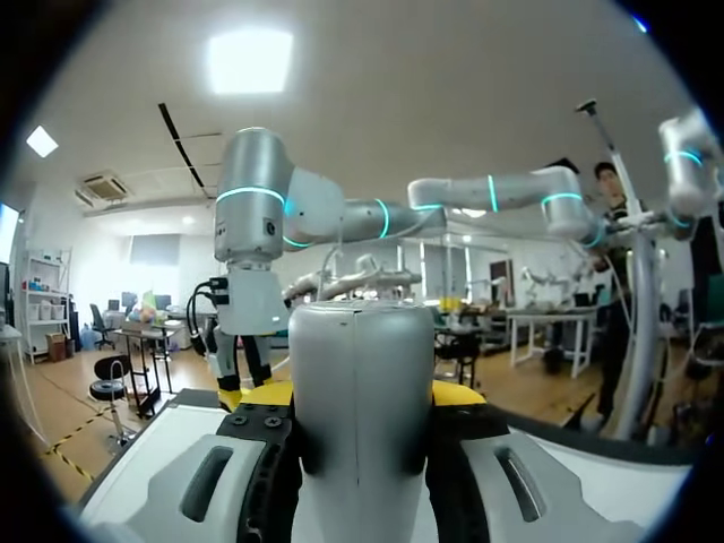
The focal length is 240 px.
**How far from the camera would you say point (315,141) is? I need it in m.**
Approximately 2.202 metres.

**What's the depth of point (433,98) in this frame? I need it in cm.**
Approximately 157.5 centimetres.

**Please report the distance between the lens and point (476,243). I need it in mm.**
Approximately 4740 millimetres.

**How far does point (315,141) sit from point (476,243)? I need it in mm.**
Approximately 3916 millimetres.

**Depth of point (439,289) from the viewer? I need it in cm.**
Approximately 473.0 centimetres.

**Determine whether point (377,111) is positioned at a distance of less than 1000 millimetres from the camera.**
No.

